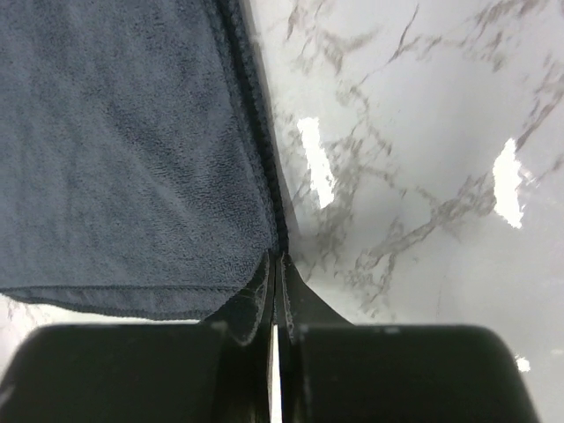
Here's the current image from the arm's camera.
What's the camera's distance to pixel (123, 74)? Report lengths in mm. About 154 mm.
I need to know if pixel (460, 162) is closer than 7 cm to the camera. No.
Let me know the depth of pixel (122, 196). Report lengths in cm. About 18.2 cm.
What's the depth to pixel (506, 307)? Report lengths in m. About 0.118 m.
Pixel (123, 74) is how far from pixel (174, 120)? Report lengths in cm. About 3.3 cm.
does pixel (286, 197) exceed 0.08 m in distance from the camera Yes.
